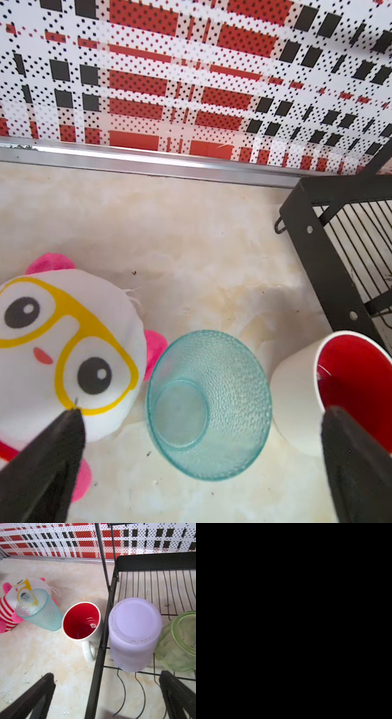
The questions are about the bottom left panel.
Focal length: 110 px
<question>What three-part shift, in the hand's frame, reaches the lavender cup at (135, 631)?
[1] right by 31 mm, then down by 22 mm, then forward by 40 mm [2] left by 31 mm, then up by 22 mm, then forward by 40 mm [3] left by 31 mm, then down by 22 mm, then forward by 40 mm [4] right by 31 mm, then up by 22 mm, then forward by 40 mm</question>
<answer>4</answer>
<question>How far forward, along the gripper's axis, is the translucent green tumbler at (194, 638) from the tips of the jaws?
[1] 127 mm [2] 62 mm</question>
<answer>2</answer>
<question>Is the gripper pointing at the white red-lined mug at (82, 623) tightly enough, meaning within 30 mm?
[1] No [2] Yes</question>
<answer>1</answer>
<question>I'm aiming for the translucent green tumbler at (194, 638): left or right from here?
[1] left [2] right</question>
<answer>2</answer>
